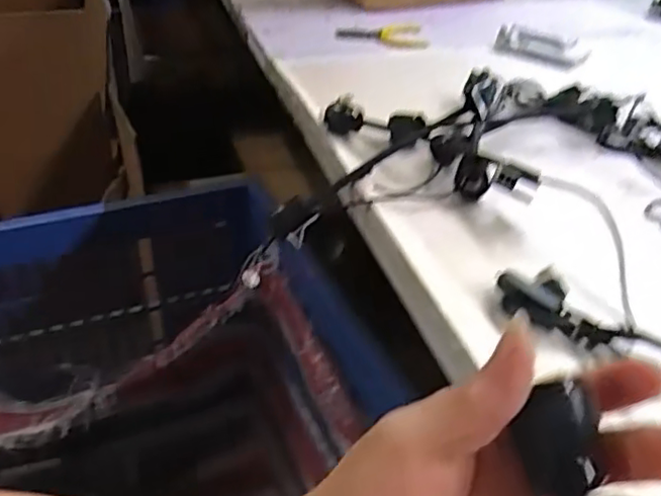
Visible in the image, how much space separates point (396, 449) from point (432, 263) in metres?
0.276

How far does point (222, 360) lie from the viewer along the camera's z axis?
1.218 m

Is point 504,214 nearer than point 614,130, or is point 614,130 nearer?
point 504,214

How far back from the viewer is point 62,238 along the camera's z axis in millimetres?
936

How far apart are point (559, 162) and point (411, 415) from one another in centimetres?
43.8

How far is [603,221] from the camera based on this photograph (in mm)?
469

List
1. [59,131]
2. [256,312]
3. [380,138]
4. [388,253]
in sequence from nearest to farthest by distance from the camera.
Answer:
[388,253]
[380,138]
[256,312]
[59,131]

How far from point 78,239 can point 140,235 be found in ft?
0.295

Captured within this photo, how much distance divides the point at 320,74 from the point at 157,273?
450 millimetres

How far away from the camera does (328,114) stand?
0.609 meters

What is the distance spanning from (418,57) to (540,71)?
15.1cm

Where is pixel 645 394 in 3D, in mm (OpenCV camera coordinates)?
(102, 47, 210)

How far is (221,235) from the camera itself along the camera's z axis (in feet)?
3.428

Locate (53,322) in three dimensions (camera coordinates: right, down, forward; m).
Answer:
(-0.428, 0.115, 1.002)

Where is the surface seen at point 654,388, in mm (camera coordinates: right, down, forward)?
(104, 45, 209)

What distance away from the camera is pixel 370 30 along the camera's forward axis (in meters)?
0.870

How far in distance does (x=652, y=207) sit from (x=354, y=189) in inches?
9.59

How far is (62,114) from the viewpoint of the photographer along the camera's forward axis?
1.381 metres

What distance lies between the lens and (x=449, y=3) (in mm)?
1022

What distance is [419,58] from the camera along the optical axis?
83.2 cm

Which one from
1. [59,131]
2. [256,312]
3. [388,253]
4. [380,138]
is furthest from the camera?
[59,131]

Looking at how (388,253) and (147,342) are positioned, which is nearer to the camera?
(388,253)

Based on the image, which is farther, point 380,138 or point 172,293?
point 172,293
